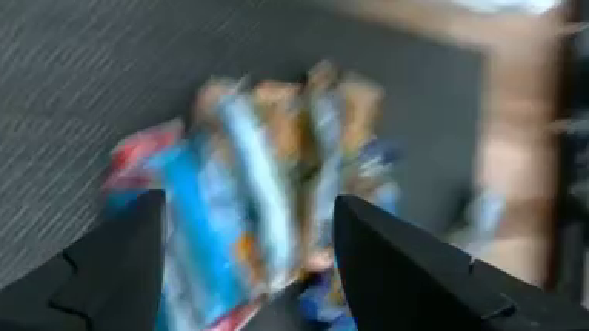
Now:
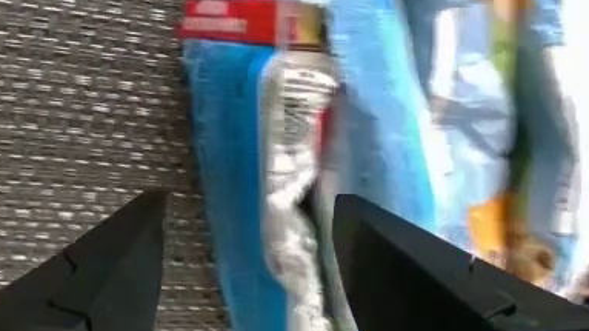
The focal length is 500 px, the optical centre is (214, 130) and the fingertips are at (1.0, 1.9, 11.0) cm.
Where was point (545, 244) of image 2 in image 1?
[267, 251]
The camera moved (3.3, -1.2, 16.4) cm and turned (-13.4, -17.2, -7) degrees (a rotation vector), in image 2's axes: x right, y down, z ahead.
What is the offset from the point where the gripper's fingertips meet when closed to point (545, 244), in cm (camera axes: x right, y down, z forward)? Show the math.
In image 1: (267, 251)
Lens distortion: small
Corrected for the turn = (267, 251) rotated by (13.4, 17.2, 7) degrees = (416, 151)
Shift in x = 416 - 545 = -129 px
Pixels from centre = 416 - 214 = 202 px
Depth = (focal length * move right - pixels from centre * move ahead) / shift = (500 * 3.3 - 202 * 16.4) / (-129) = (1650 - 3312.8) / (-129) = -1662.8 / (-129) = 12.9 cm
Right of the camera = (x - centre x) * depth / focal length = (545 - 214) * 12.9 / 500 = 8.5 cm
Down from the camera = (y - centre y) * depth / focal length = (244 - 130) * 12.9 / 500 = 2.9 cm
Offset = (right, down, depth) - fingertips = (8.5, 2.9, 12.9) - (1.0, 1.9, 11.0) = (7.5, 1.0, 1.9) cm
Would the fingertips close on that exact spot? no
